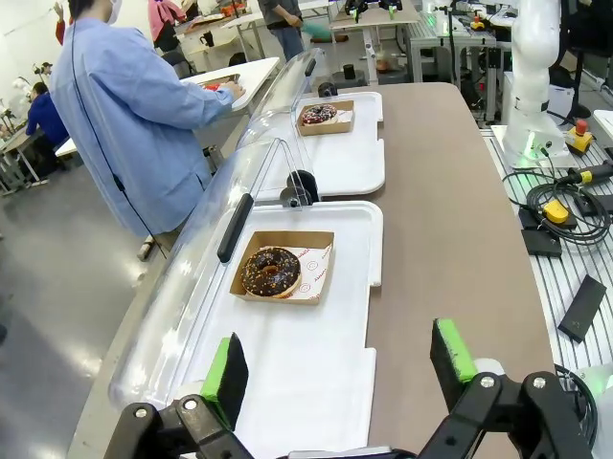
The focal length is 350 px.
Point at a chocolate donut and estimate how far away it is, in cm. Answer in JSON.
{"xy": [271, 272], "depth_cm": 54.2}
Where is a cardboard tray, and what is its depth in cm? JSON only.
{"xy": [309, 239], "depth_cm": 58.4}
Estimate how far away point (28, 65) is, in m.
2.997
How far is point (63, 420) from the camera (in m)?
1.270
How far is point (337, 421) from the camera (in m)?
0.371
